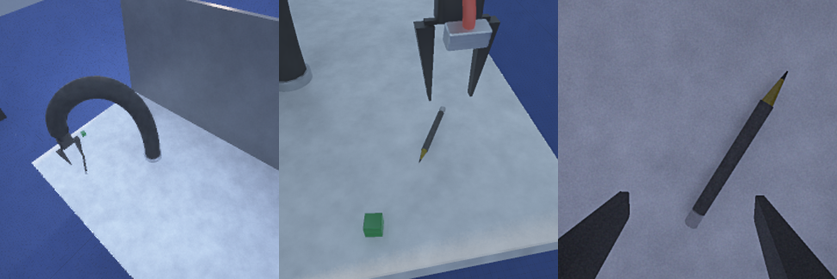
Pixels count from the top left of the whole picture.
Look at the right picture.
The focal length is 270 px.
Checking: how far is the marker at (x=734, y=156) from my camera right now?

It's 19.1 centimeters away.

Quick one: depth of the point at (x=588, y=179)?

The point at (x=588, y=179) sits about 20.9 centimeters away.

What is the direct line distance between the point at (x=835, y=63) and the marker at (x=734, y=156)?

Roughly 10.0 centimeters.

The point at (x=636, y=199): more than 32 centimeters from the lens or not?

no

